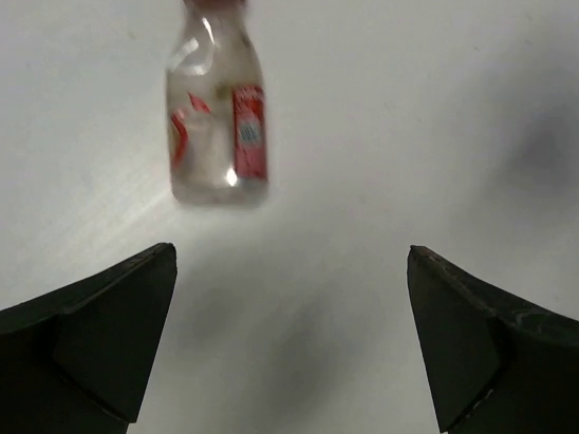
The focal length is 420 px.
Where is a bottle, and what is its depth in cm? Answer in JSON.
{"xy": [216, 109], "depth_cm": 23.7}
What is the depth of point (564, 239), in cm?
34.4
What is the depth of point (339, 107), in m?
0.30
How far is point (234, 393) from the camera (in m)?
0.27
